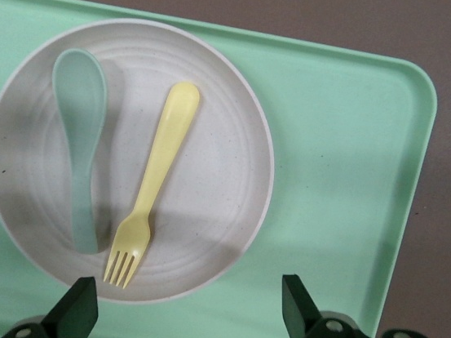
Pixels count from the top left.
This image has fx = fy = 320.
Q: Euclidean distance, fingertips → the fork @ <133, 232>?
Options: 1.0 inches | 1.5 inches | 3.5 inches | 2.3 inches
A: 3.5 inches
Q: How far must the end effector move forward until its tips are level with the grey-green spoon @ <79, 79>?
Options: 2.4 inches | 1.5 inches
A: 2.4 inches
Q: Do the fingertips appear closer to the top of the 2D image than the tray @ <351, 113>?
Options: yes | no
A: no
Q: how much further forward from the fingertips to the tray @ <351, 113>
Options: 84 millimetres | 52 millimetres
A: 84 millimetres
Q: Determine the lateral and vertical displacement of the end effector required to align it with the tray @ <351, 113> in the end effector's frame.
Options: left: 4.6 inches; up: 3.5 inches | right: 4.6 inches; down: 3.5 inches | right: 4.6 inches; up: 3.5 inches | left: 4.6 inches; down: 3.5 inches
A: right: 4.6 inches; up: 3.5 inches
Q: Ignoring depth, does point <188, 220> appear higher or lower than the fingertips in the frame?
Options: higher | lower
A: higher
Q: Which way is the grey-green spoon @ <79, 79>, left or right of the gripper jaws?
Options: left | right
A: left
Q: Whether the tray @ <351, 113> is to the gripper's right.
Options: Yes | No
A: Yes
